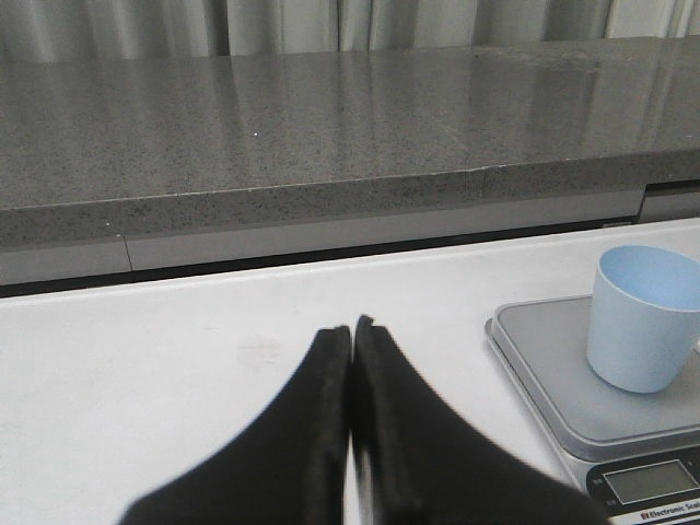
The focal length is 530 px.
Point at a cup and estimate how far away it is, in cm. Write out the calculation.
Pixel: (645, 317)
Edge pixels: (638, 393), (652, 246)
Span in the image = sqrt((652 - 638)^2 + (393 - 246)^2) = 148 px
Real span ≈ 10.2 cm
Depth = focal length * real span / span in the image = 530 * 10.2 / 148 = 36.5 cm
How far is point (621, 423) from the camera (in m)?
0.357
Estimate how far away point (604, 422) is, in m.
0.357
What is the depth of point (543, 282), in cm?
55.3
